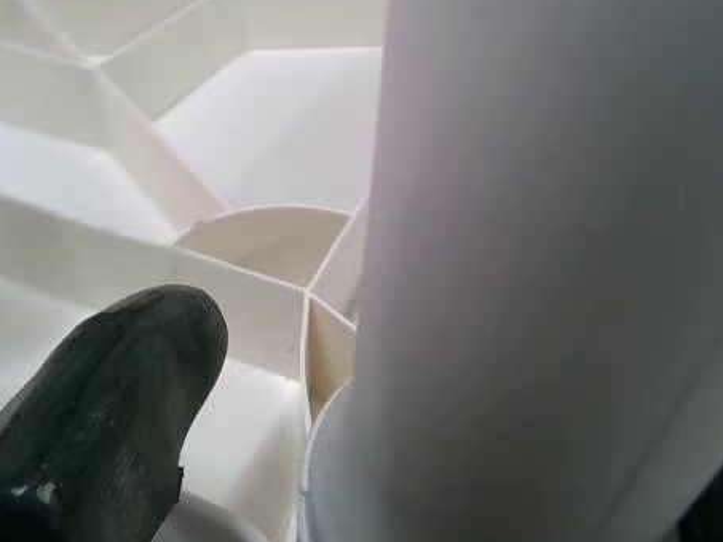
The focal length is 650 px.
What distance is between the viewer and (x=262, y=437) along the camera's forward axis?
0.12 meters

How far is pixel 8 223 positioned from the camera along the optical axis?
5.89 inches

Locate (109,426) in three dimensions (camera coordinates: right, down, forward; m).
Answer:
(-0.025, 0.015, 0.064)

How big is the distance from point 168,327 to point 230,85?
186 millimetres

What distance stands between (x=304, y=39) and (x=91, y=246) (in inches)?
6.91

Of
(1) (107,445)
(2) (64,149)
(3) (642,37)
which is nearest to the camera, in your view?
(3) (642,37)

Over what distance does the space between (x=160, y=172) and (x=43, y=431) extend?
0.13 metres

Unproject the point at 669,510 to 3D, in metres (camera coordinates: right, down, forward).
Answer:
(0.030, 0.023, 0.064)

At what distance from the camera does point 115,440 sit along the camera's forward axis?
6.4 cm

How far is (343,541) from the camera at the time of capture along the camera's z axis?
0.07m

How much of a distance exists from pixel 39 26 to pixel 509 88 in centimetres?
26.4

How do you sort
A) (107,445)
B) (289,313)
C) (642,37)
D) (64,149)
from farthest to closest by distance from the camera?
(64,149) > (289,313) > (107,445) > (642,37)

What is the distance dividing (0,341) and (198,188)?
5.9 centimetres

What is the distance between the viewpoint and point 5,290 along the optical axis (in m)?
0.15

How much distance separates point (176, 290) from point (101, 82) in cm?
14.2

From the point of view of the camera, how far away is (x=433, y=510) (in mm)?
63

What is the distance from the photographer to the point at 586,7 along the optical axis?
0.04 metres

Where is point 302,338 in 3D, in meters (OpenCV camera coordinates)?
(-0.011, 0.013, 0.122)

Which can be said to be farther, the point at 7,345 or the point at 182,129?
the point at 182,129

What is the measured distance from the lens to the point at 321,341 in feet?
0.41

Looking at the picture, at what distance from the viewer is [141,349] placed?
72 millimetres

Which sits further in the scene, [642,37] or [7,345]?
[7,345]

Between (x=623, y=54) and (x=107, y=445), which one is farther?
(x=107, y=445)
